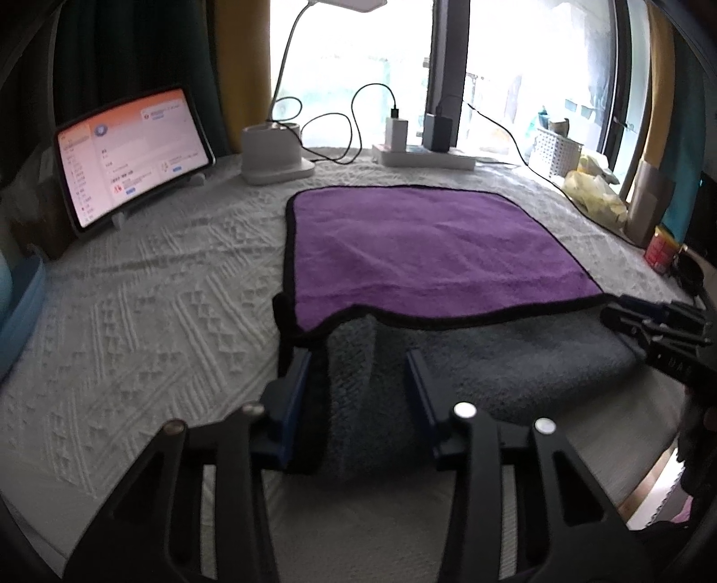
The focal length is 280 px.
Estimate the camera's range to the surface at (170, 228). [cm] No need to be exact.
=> 25 cm
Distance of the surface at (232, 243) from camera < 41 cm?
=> yep
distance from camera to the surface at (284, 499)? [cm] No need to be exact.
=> 9 cm
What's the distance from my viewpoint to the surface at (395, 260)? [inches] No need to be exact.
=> 8 in
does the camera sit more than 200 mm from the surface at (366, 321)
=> nope
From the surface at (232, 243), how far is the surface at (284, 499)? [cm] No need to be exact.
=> 21 cm
